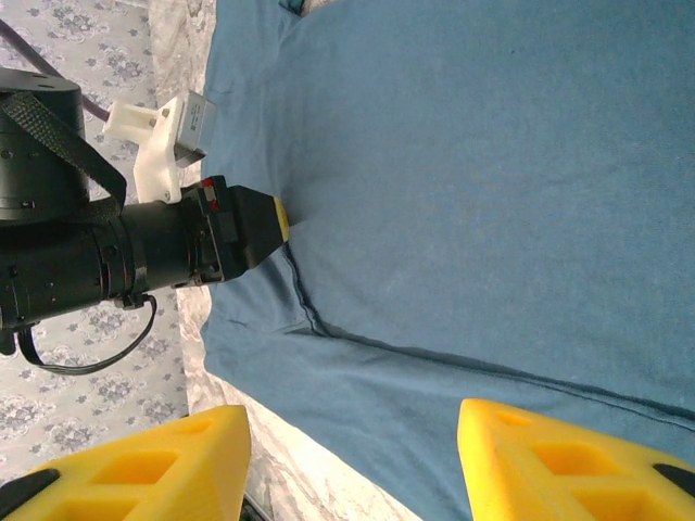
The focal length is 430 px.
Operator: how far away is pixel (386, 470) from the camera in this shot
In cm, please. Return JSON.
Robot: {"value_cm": 30.3}
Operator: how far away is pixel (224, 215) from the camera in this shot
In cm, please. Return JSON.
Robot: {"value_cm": 26.6}
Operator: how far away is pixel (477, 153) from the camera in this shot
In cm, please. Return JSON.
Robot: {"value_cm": 21.6}
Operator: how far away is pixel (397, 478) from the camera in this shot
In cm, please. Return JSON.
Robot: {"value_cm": 29.3}
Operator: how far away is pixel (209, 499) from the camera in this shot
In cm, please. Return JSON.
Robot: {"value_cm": 7.0}
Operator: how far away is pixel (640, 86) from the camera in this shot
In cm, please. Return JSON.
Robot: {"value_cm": 15.7}
